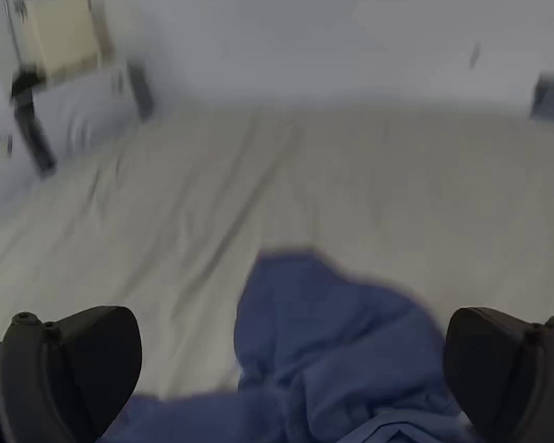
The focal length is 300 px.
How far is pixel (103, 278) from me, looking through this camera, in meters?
0.470
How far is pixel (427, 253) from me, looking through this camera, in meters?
0.382
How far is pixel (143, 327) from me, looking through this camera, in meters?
0.382
